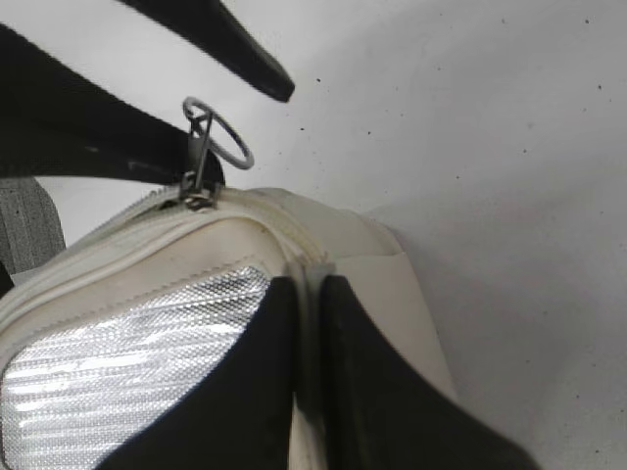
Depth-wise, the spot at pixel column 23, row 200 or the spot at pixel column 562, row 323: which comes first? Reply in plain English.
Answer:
When the spot at pixel column 23, row 200 and the spot at pixel column 562, row 323 are compared by distance to the camera, the closer is the spot at pixel column 562, row 323.
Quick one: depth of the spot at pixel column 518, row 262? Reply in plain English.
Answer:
The depth of the spot at pixel column 518, row 262 is 21.5 centimetres.
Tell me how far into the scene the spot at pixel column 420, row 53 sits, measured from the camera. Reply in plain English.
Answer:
Looking through the camera, the spot at pixel column 420, row 53 is about 23.9 centimetres away.
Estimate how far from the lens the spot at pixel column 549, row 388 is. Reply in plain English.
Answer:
Relative to the camera, the spot at pixel column 549, row 388 sits at a depth of 20.7 centimetres.
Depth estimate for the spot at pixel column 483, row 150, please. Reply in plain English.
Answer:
The depth of the spot at pixel column 483, row 150 is 22.4 centimetres.
